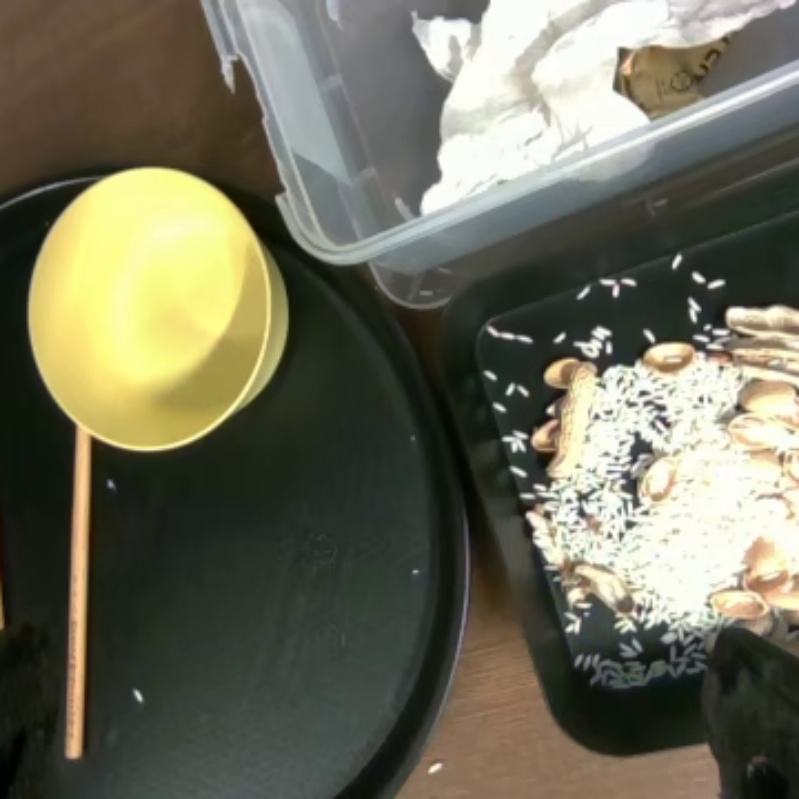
**How far should the hand move laterally to line up with the shallow black tray at (278, 600)?
A: left 0.05 m
B: right 0.05 m**
A

**Advance the TCP 0.3 m along its approach direction: would it remain short of the shallow black tray at (278, 600)?
A: No
B: Yes**
A

